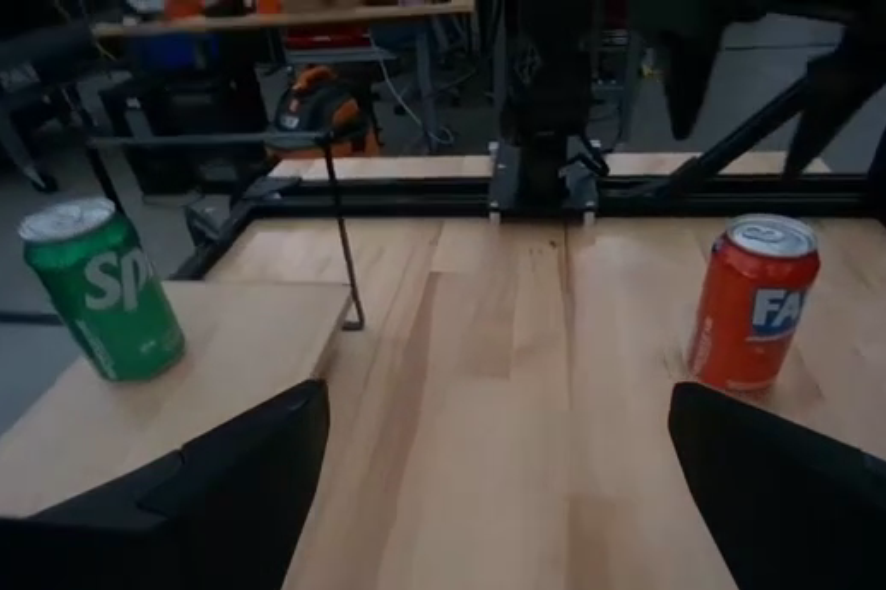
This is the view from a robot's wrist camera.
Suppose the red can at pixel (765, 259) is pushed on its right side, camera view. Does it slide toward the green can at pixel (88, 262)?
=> yes
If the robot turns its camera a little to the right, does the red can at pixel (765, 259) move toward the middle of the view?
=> yes
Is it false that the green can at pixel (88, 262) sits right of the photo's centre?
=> yes
